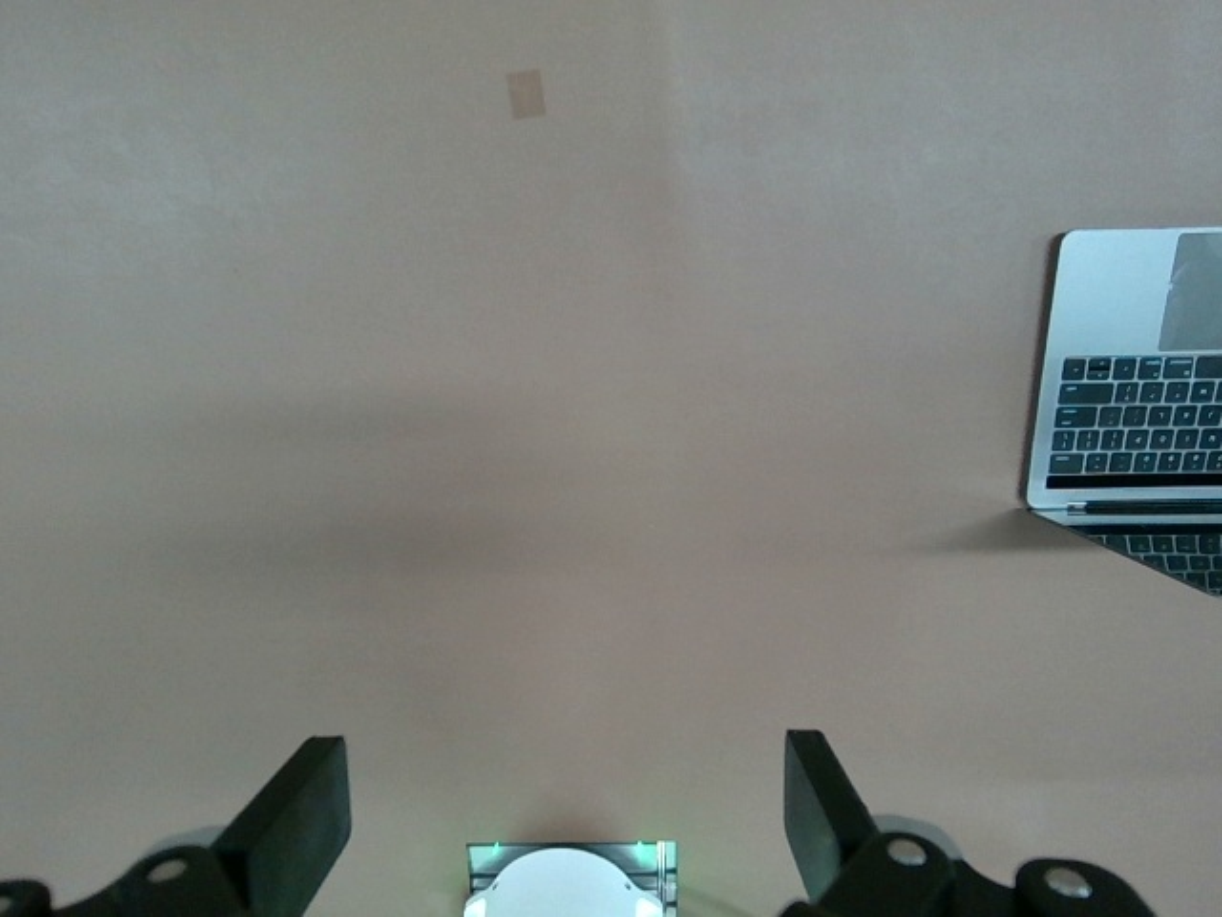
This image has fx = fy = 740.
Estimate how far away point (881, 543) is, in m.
0.599
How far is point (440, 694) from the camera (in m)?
0.644
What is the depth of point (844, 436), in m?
0.575
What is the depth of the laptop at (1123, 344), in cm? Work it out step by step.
Real size ≈ 23.2 cm
Endpoints: (1123, 230), (1123, 553)
Apparent size = 553 − 230 = 323 px
Distance from the camera = focal length × real size ÷ apparent size = 740 × 23.2 ÷ 323 = 53.2 cm
